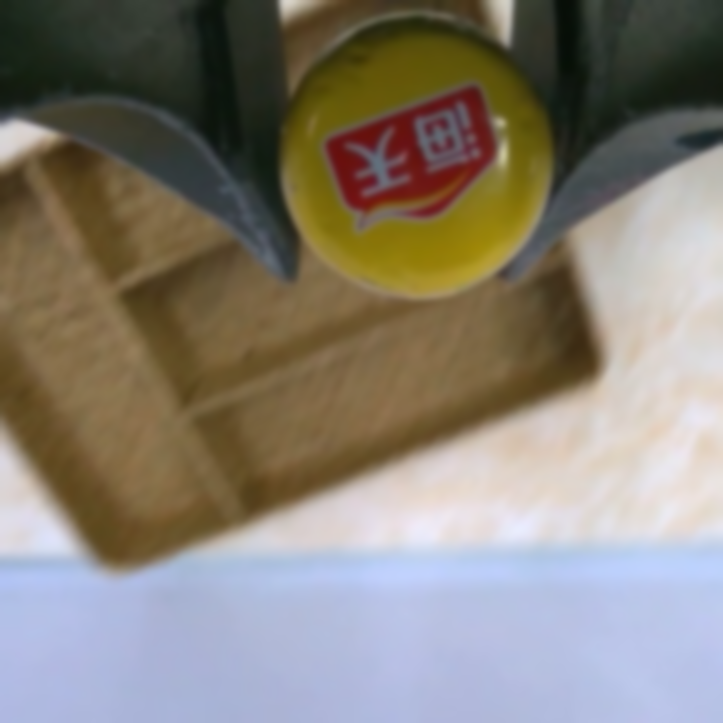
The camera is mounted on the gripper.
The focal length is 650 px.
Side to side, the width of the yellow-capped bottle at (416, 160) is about 0.04 metres.
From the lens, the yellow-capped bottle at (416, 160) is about 0.09 metres away.
